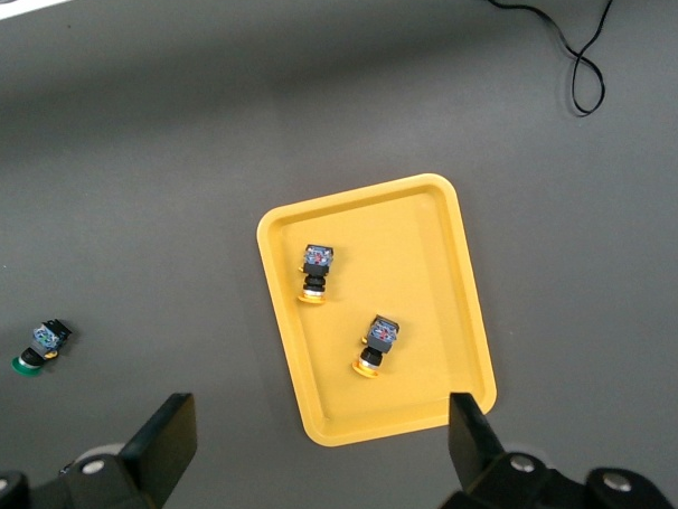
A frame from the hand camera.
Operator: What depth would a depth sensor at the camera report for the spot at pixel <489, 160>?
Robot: 57.8 cm
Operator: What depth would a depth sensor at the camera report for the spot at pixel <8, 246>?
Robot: 63.5 cm
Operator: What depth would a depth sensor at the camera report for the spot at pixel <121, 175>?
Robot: 61.4 cm
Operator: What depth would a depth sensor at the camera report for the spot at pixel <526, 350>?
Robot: 59.6 cm
